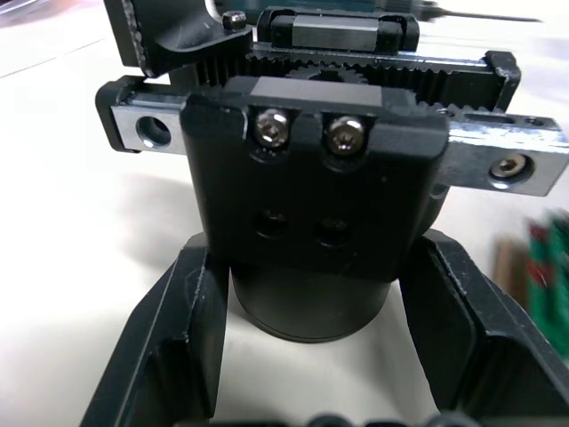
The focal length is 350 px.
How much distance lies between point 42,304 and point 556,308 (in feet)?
0.464

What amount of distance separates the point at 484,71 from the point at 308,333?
0.069 metres

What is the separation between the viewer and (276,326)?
3.49 inches

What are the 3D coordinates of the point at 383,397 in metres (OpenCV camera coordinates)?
(0.024, 0.045, 0.084)

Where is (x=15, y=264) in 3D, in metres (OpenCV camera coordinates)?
(-0.085, 0.018, 0.110)

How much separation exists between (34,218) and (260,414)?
10.5cm

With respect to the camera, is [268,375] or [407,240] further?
[268,375]

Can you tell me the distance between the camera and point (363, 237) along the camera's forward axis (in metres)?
0.060

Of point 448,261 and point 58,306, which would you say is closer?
point 448,261

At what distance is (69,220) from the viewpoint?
0.125 meters

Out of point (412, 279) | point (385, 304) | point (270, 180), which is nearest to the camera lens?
point (270, 180)

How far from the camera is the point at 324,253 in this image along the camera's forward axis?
0.209 ft

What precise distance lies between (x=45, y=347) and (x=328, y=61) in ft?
0.324

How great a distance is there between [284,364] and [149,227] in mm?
67

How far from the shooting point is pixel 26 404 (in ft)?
0.263

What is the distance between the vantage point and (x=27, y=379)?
8.4 centimetres

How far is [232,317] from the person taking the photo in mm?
98

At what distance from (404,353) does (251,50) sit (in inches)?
3.30

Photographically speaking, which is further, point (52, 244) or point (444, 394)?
point (52, 244)

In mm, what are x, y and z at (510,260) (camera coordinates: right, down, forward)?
(75, 17, 115)

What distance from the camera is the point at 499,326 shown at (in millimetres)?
57

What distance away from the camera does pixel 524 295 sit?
4.11 inches

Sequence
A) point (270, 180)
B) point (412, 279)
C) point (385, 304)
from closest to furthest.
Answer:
point (270, 180) → point (412, 279) → point (385, 304)
